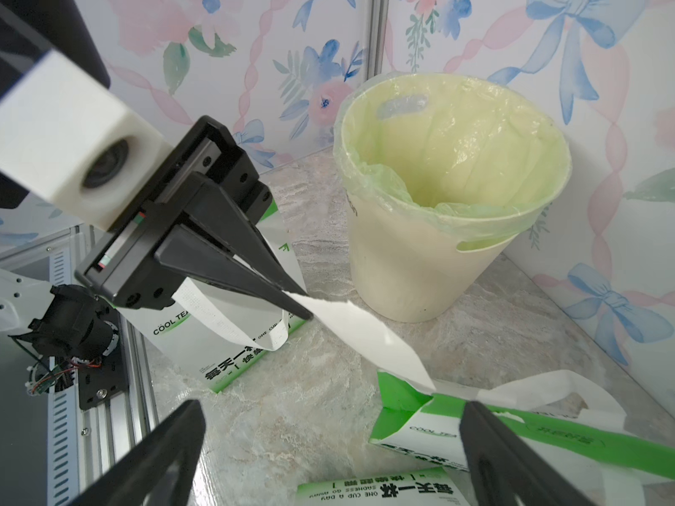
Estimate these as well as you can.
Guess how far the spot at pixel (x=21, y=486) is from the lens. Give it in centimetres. 40
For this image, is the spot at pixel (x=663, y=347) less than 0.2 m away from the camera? no
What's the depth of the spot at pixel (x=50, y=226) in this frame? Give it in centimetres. 63
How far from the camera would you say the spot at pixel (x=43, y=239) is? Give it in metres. 0.64
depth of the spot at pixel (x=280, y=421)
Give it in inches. 17
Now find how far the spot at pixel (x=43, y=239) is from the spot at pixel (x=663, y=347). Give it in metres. 1.20
